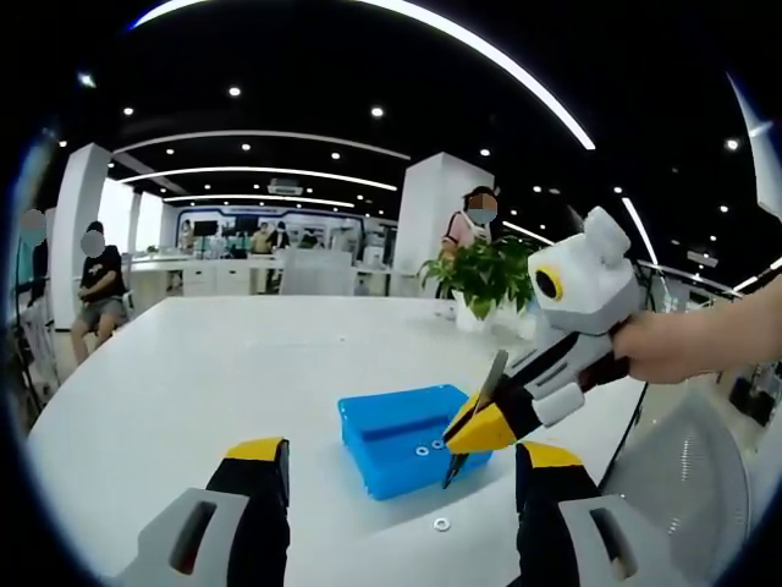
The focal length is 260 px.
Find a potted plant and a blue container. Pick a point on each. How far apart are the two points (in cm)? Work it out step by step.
Potted plant: at (486, 275), depth ≈ 72.5 cm
Blue container: at (389, 427), depth ≈ 31.4 cm
Gap across the image ≈ 37.5 cm
Depth gap = 72.5 - 31.4 = 41.1 cm
Total distance = √(gap across the image² + depth gap²) = √(37.5² + 41.1²) = 55.6 cm
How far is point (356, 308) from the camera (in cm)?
95.5
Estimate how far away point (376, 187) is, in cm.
465.5
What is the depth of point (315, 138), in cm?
290.3
